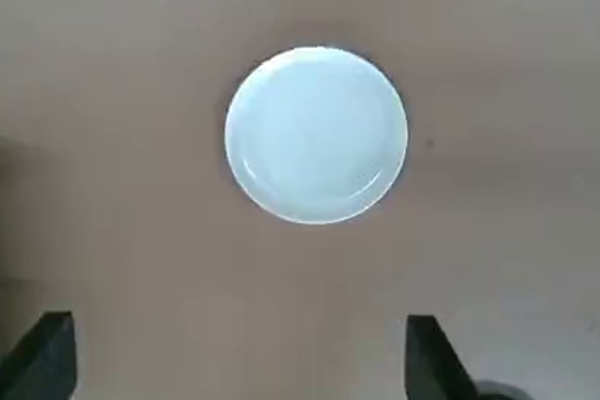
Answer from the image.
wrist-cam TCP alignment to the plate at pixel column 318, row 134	Right 4.7 centimeters, then up 0.4 centimeters.
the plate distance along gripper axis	43.0 centimeters.
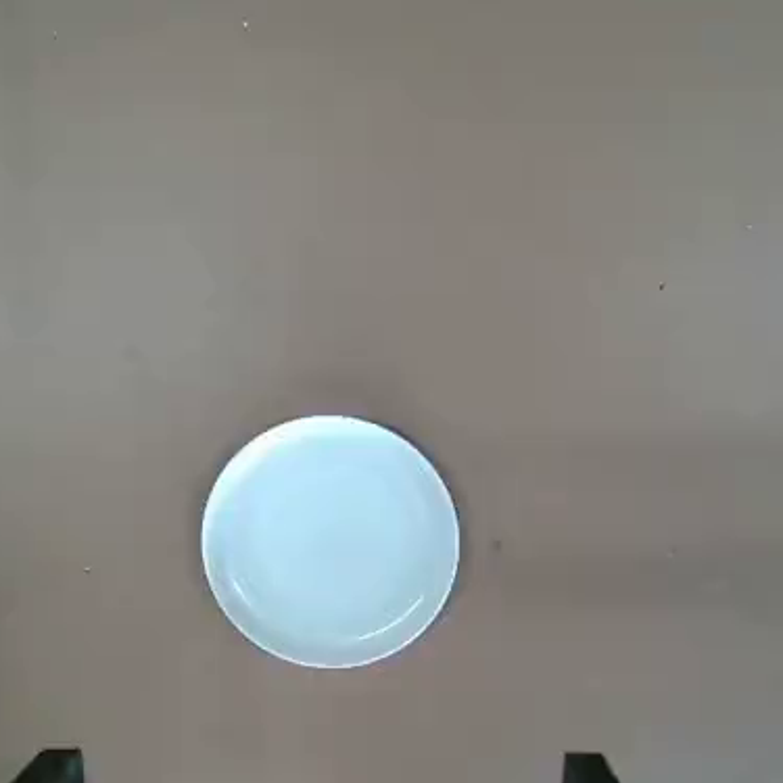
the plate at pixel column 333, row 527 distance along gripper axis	43.2 centimeters.
